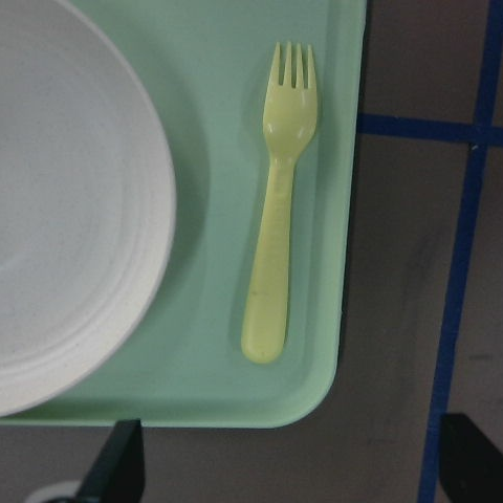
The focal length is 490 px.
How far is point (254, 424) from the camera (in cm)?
24.0
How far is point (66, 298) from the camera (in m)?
0.238
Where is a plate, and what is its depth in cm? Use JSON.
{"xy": [55, 225], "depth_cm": 23.5}
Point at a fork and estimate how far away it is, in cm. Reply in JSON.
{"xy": [289, 109], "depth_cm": 22.9}
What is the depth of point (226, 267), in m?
0.246
